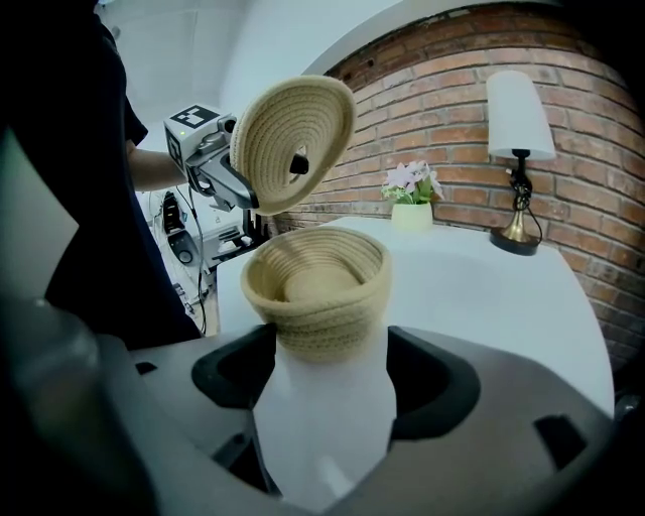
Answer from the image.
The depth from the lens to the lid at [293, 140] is 0.16 m.
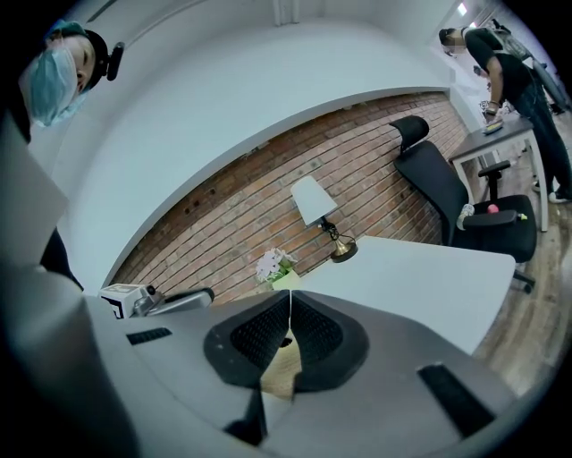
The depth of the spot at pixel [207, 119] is 0.53 m.
